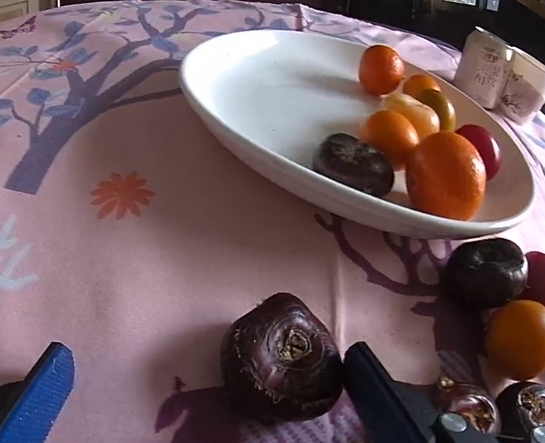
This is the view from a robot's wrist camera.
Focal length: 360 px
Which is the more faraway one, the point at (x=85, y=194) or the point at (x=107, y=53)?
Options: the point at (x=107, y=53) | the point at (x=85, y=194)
the point at (x=107, y=53)
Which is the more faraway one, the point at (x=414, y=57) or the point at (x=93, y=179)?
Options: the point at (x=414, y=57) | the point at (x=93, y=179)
the point at (x=414, y=57)
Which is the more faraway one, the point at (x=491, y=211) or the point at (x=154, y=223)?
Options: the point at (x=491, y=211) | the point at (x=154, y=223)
the point at (x=491, y=211)
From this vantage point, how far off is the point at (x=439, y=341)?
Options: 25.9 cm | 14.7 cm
14.7 cm
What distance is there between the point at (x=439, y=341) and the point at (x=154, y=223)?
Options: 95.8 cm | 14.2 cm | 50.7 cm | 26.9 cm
14.2 cm
